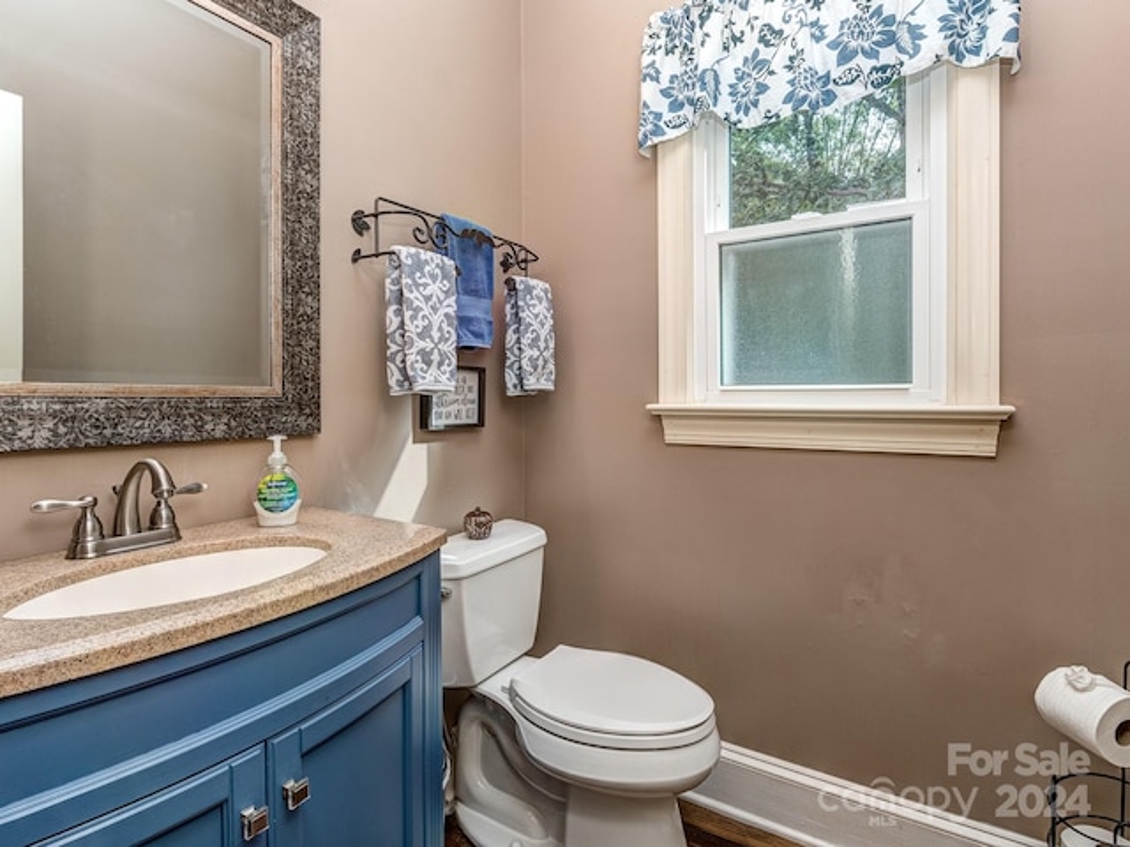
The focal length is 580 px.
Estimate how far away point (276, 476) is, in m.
1.13
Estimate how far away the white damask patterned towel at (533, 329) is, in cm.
174.3
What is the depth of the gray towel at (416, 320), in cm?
138.2
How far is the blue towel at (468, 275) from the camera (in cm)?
160.8
